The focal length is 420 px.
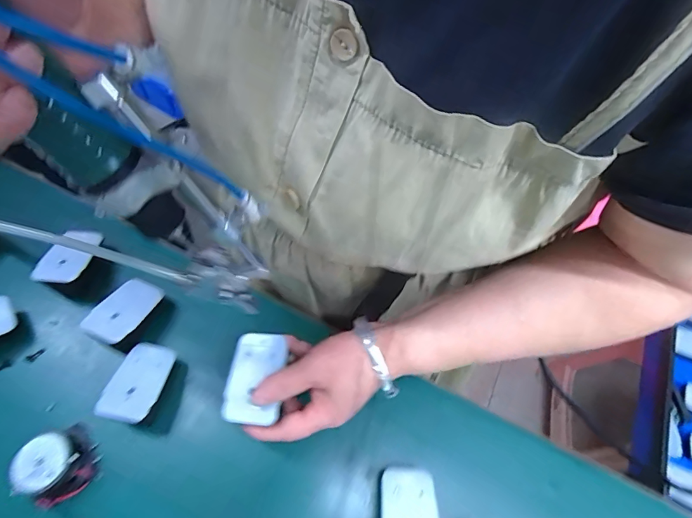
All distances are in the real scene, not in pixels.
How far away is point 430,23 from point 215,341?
0.379 m

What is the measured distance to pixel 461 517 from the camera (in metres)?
0.356

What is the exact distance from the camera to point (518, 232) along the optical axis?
0.703 ft

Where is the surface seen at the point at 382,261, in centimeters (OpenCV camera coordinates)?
(2.0, 0.2, 23.9)

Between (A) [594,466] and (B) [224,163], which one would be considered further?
(A) [594,466]

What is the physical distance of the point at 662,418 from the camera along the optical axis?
625 mm

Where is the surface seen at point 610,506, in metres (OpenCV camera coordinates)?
(0.231, 0.217, 0.376)

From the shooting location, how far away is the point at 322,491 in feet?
1.267

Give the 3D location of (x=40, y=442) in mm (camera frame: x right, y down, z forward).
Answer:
(-252, 151, 339)

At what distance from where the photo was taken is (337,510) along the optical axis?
14.80 inches

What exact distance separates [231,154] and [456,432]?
1.044 ft

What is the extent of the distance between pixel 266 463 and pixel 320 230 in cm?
27.8

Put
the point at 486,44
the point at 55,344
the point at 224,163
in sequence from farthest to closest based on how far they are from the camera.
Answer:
the point at 55,344 > the point at 224,163 > the point at 486,44

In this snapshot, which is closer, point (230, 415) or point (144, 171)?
point (144, 171)

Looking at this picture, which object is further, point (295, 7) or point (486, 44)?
point (295, 7)

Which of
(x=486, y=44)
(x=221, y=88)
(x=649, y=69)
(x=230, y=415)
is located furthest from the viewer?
(x=230, y=415)

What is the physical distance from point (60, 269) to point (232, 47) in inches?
12.79

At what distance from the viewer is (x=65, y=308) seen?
435 millimetres

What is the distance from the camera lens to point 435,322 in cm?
29.9

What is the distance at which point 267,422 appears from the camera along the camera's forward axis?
1.034 feet

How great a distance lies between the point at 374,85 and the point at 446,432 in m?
0.328

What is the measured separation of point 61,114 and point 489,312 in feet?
0.850

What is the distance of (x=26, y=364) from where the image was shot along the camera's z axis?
398 mm
